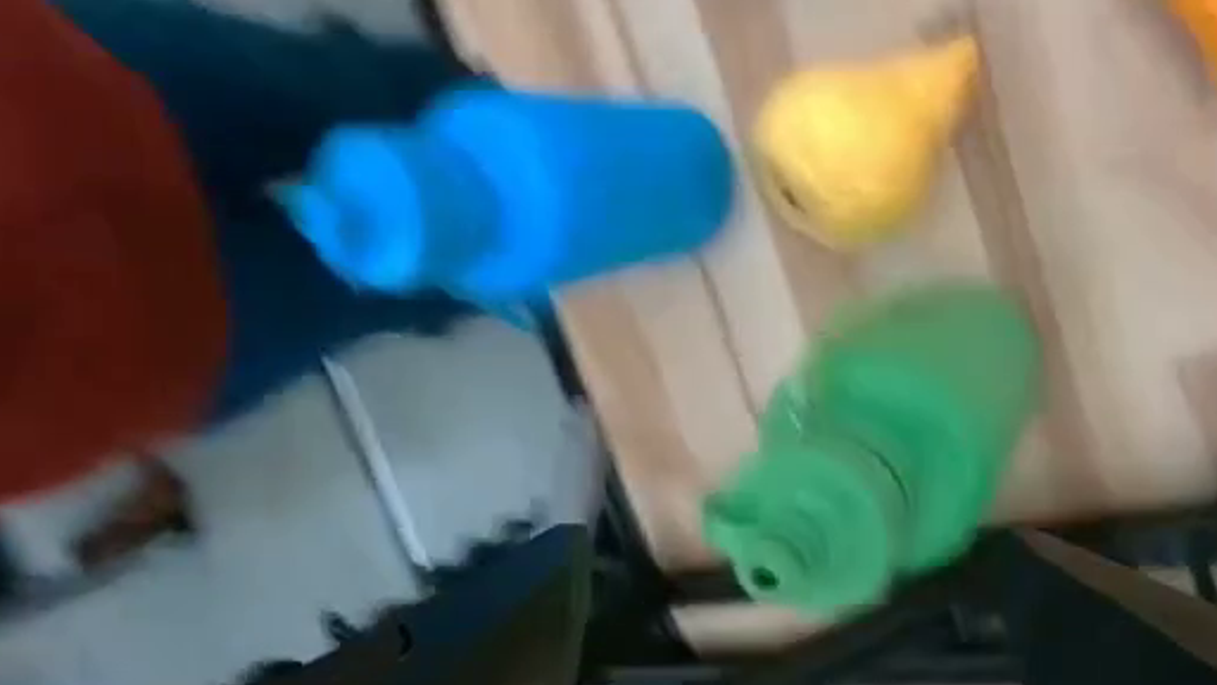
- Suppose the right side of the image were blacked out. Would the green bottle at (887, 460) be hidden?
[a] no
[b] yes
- b
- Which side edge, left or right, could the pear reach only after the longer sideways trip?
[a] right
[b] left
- b
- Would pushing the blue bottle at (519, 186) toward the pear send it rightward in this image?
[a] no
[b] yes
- b
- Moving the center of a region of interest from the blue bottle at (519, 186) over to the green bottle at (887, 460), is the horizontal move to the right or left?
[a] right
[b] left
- a
